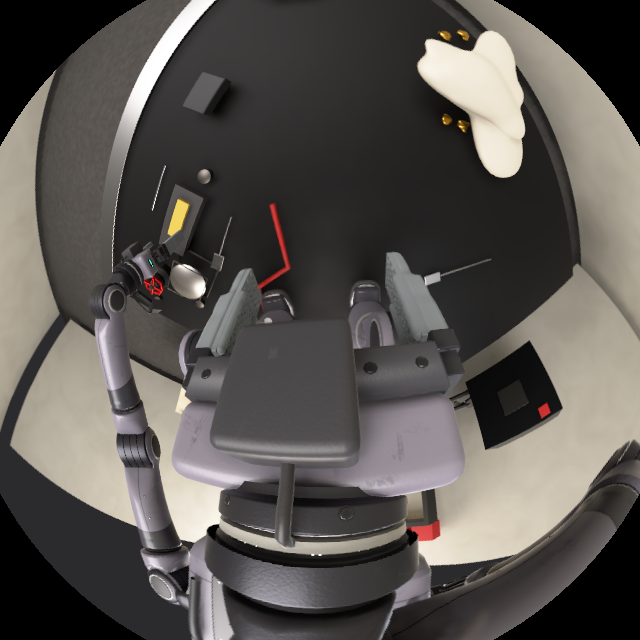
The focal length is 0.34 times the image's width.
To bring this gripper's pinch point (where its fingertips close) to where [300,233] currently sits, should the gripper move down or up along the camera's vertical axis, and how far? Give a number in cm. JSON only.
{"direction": "up", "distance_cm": 20.5}

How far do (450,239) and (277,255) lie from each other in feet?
1.73

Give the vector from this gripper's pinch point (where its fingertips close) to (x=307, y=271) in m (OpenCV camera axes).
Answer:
(-0.038, -0.116, 0.501)

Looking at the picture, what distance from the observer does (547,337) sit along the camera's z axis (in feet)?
4.02

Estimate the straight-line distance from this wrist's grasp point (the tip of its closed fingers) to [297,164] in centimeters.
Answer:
44.3

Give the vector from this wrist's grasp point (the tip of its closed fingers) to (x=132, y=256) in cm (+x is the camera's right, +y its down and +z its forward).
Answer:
(-35.7, -8.9, 14.3)

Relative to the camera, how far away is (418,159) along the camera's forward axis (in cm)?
40.2

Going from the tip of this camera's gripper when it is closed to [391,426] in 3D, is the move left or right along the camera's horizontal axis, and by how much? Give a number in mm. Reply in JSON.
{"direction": "right", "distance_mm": 20}

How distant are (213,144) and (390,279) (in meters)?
0.57

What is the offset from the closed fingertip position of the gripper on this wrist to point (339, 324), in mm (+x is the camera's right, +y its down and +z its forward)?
(5, 33, -101)

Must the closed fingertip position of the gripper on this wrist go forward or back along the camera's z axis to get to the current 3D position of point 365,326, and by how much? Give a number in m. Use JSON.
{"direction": "forward", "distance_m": 0.277}

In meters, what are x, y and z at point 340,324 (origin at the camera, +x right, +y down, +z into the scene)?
(0.005, 0.001, 0.054)

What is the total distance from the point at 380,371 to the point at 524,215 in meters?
0.84

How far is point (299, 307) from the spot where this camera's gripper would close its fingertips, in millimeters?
610

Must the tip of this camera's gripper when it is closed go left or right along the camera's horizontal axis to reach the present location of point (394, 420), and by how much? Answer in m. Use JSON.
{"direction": "right", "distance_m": 0.021}

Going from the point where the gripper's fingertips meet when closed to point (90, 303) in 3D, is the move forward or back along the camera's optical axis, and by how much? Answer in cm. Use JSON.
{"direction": "forward", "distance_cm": 6.7}

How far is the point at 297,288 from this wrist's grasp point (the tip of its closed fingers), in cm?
55.7

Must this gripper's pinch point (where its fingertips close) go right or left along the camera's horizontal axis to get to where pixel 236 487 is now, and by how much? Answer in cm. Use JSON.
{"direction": "left", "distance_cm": 2.4}

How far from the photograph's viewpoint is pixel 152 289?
584 millimetres

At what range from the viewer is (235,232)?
55.9cm
